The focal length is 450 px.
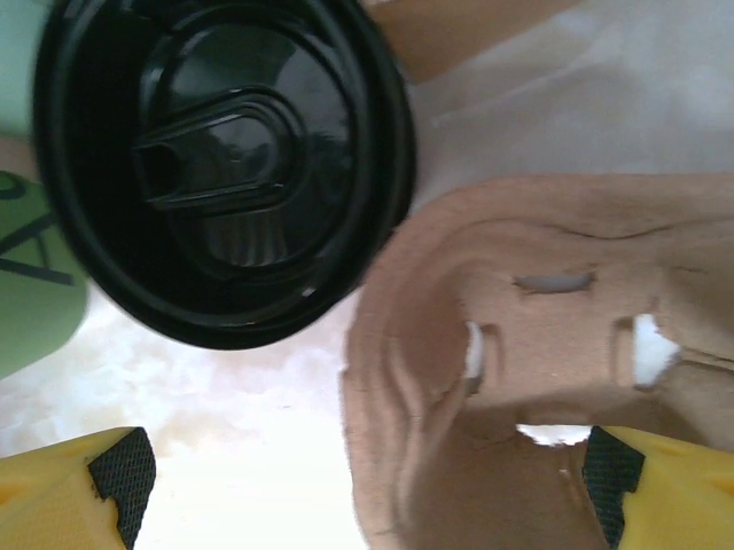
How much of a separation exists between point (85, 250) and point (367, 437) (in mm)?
83

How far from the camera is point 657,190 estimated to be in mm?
78

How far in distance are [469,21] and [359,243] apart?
5.3 centimetres

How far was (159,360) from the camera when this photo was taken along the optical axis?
169 millimetres

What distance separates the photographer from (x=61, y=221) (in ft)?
0.363

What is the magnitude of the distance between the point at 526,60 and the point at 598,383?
0.311 feet

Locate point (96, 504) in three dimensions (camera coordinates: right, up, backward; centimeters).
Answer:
(-4.6, -3.9, -7.6)

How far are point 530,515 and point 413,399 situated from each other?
0.057 metres

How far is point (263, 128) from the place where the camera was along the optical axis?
0.357 ft

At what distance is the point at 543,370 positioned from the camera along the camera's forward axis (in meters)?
0.137

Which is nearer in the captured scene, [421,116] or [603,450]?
[603,450]

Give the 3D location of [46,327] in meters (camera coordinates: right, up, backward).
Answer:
(-0.102, -0.015, -0.141)

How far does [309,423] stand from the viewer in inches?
6.28

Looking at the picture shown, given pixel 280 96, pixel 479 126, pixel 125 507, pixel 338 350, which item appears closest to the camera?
pixel 125 507

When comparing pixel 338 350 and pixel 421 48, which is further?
pixel 338 350

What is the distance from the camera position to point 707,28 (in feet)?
0.366

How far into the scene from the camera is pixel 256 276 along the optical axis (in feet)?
0.396
